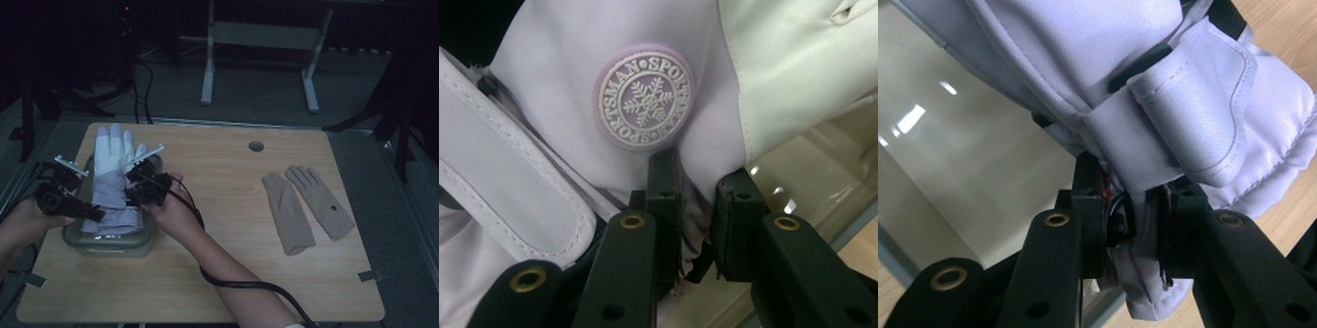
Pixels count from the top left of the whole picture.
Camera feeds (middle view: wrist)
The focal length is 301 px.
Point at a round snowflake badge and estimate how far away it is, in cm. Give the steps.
Pixel: (646, 98)
Endpoints: (622, 143), (666, 54)
Span in the image = √((666 - 622)² + (143 - 54)²) = 99 px
Real span ≈ 2.5 cm
Distance = focal length × real span / span in the image = 301 × 2.5 / 99 = 7.6 cm
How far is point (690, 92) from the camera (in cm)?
8.0
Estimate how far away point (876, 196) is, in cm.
14.5
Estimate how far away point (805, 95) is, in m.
0.080
